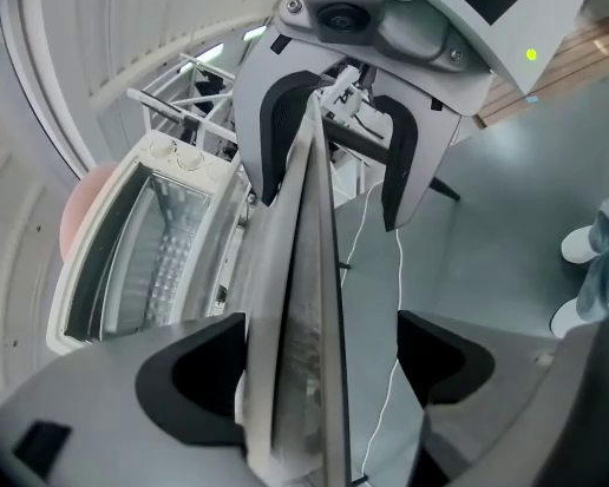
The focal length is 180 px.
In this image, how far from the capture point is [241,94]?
7.4 centimetres

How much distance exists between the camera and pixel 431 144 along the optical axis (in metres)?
0.081

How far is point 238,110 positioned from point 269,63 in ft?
0.100

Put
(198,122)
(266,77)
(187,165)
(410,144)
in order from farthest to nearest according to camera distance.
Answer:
(198,122) → (187,165) → (410,144) → (266,77)

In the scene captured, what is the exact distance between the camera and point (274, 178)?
0.117 meters

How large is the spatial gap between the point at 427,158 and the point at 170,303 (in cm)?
56.4

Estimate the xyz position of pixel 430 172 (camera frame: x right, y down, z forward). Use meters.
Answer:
(0.081, -0.045, 0.093)

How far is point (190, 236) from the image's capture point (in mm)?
468

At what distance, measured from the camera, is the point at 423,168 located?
93 millimetres

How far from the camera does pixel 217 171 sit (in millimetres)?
312

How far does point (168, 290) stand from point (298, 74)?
535 mm

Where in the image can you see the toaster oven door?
(144, 251)

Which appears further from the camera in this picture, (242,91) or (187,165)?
(187,165)

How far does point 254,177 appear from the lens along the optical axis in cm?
11.5

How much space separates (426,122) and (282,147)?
9.4 cm

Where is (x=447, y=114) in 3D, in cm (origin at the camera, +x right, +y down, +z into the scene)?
(8.1, -7.3, 6.7)

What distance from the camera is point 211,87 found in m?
1.078

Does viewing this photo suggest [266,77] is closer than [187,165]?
Yes
